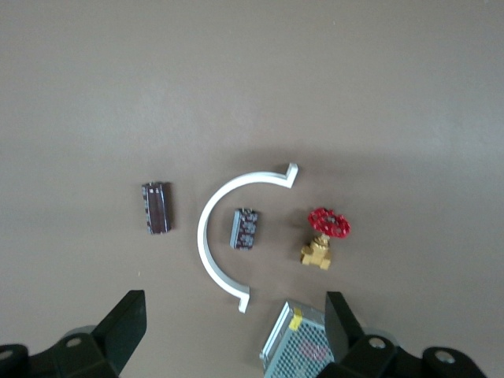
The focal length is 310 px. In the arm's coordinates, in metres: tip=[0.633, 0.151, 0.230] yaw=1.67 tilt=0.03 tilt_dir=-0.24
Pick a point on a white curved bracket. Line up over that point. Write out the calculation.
White curved bracket: at (226, 283)
Where the gripper would land: (248, 223)
Error right in the image ≈ -0.030 m
Error up in the image ≈ -0.082 m
Image right, in the arm's axes = (cos(yaw), sin(yaw)) = (cos(1.67), sin(1.67)) = (-0.099, 0.995)
Image up, in the arm's axes = (-sin(yaw), cos(yaw)) = (-0.995, -0.099)
Move = error right × image right + error up × image up = -0.030 × (-0.099, 0.995) + (-0.082) × (-0.995, -0.099) = (0.085, -0.022) m
New position = tip + move = (0.633, 0.151) + (0.085, -0.022) = (0.718, 0.129) m
Distance to move = √(0.085² + (-0.022)²) = 0.088 m
Lined up already (within 0.02 m)? 0.088 ≥ 0.02, so no
